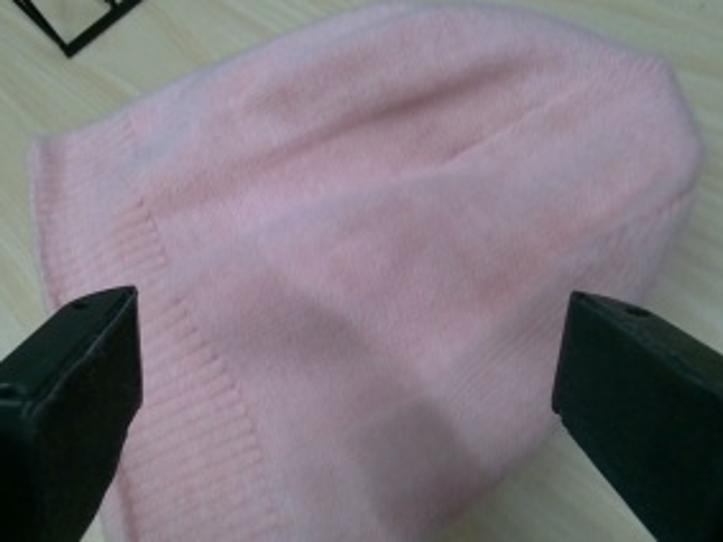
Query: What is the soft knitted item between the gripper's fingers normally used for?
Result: It looks like a beanie, which is worn on the head to keep it warm.
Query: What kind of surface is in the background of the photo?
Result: It is a pale surface with a light wood-grain look.
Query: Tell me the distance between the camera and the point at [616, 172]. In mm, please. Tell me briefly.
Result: About 168 mm from the camera.
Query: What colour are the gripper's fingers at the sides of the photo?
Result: Black or very dark
